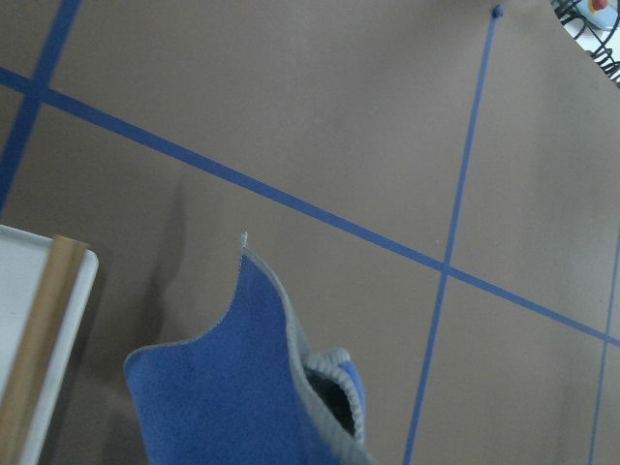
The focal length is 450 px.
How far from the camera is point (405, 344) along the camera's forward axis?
0.45 metres

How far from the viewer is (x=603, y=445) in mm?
650

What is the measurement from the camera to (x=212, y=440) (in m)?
0.20

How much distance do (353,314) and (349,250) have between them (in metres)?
0.06

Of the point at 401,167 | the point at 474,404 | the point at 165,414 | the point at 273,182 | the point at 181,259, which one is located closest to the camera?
the point at 165,414

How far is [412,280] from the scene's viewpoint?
1.490 ft

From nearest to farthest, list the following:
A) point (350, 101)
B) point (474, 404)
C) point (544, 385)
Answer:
1. point (350, 101)
2. point (474, 404)
3. point (544, 385)

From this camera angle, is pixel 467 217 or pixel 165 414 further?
pixel 467 217

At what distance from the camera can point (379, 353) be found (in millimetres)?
429

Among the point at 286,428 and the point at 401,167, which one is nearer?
the point at 286,428

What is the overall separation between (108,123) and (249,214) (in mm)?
120

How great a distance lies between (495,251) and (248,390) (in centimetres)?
42.0

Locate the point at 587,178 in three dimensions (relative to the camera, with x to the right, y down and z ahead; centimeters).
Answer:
(39.5, -8.0, 64.1)

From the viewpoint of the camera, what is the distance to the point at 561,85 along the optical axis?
0.61m

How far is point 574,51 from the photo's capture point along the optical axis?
2.069 ft

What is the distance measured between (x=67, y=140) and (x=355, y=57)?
0.852 ft

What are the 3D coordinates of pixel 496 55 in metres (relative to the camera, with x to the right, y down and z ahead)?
(0.221, -0.213, 0.534)

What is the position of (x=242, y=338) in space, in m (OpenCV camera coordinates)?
(-0.031, 0.047, 0.204)

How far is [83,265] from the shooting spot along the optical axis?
0.966 feet

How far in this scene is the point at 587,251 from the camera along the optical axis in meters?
0.64

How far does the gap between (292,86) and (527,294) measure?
1.278ft

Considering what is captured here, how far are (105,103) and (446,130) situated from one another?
13.30 inches

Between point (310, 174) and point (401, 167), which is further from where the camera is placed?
point (401, 167)
